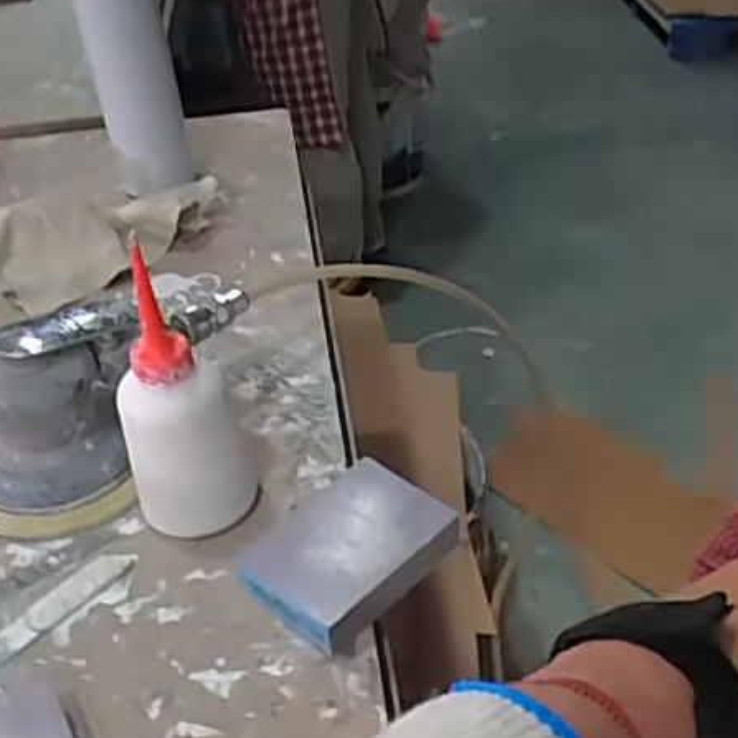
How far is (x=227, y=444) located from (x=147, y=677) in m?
0.128

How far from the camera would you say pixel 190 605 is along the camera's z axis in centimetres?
50.7

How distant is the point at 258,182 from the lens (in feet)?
2.914

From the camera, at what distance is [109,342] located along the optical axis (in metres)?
0.563

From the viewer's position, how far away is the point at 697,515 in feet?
5.411

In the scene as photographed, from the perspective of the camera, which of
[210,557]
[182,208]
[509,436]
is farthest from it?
[509,436]

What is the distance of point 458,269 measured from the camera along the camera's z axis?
2.129m

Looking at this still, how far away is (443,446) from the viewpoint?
1.198 m

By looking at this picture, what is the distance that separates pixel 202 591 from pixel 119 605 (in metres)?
0.042

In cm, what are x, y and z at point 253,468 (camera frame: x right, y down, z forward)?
(-6.6, 5.7, 55.9)

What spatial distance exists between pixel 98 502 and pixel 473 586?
55.6 centimetres

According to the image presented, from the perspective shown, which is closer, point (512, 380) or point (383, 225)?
point (512, 380)

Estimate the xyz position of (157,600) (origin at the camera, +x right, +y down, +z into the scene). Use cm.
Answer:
(-11.0, 12.2, 51.2)

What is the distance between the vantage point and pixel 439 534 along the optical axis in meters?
0.489

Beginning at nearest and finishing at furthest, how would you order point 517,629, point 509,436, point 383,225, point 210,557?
point 210,557 < point 517,629 < point 509,436 < point 383,225

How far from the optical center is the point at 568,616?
144.7 cm

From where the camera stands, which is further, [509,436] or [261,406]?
[509,436]

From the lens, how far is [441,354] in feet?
6.154

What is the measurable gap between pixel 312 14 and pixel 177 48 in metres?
0.635

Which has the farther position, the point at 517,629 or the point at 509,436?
the point at 509,436

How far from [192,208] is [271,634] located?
40.5 centimetres

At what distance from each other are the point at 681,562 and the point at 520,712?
4.915 ft

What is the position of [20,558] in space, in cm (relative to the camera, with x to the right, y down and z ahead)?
(-19.0, 10.5, 54.0)
